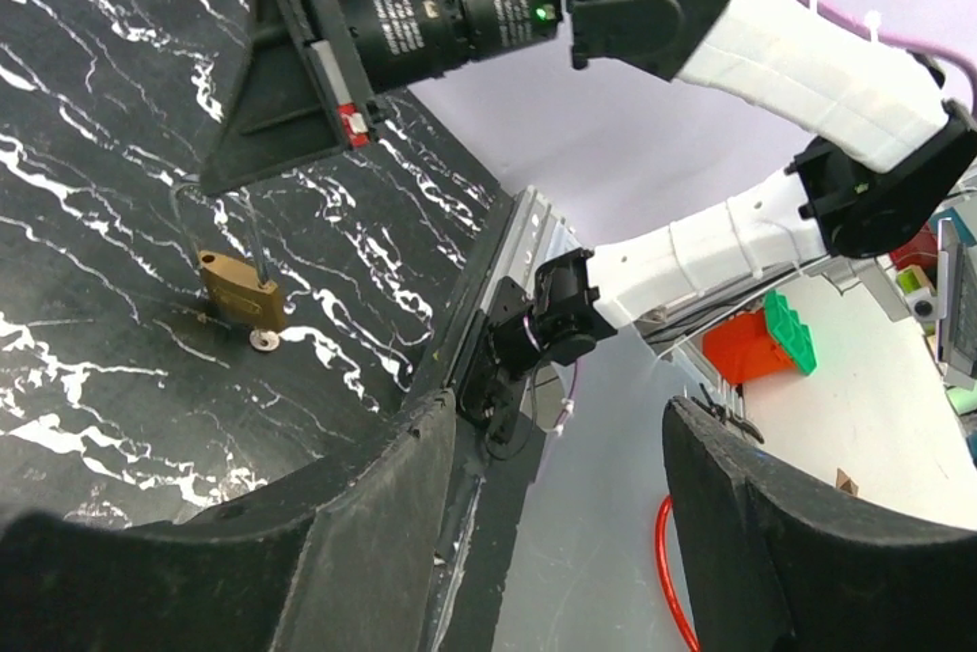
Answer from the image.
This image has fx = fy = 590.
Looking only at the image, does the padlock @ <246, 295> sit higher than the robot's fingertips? Yes.
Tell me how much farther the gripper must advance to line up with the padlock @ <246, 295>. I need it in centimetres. 18 centimetres.
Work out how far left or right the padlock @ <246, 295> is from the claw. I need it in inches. From here, 8 inches to the left.
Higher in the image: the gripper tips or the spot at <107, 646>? The gripper tips are higher in the image.
